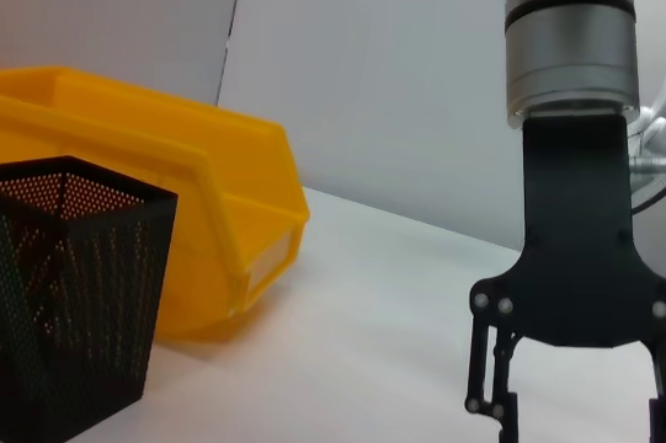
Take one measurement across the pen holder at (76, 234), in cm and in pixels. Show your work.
True size ≈ 13.3 cm
Edges: (80, 160), (80, 432)
Apparent size = 432 - 160 = 272 px
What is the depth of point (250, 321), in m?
0.504
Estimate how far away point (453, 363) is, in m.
0.511
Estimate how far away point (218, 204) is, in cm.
42.4
